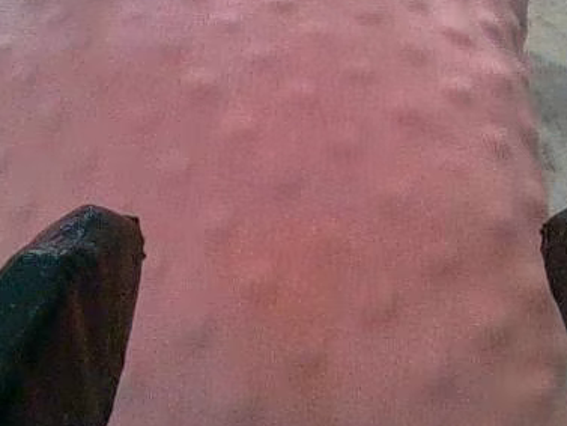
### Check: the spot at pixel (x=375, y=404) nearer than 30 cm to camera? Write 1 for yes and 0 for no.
1

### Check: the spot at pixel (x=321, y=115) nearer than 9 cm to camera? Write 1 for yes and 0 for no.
0

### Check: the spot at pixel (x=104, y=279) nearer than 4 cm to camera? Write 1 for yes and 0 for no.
0

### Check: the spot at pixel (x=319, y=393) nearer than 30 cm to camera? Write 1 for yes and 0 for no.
1

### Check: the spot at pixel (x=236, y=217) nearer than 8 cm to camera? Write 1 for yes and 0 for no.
0

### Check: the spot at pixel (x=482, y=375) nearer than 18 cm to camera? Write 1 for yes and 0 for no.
1

